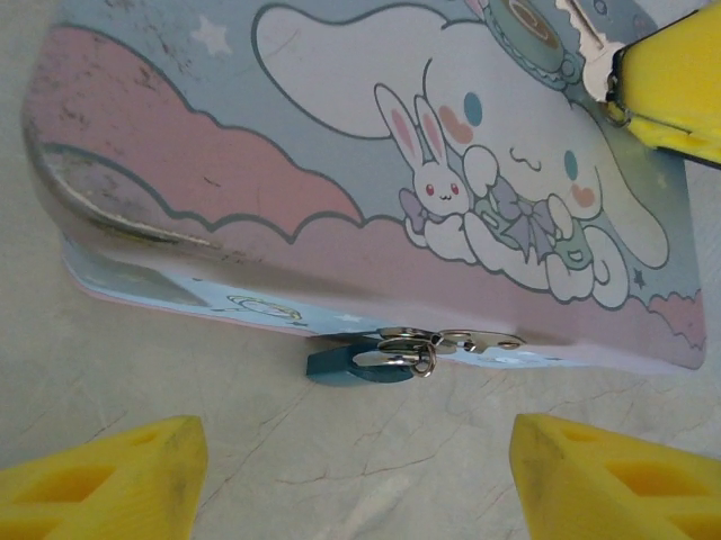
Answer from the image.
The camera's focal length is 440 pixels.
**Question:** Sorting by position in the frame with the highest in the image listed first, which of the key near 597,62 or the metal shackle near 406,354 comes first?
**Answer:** the key

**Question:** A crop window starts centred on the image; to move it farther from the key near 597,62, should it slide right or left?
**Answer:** left

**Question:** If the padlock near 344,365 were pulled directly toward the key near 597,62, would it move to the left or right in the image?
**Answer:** right

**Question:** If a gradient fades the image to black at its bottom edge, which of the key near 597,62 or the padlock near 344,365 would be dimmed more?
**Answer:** the padlock

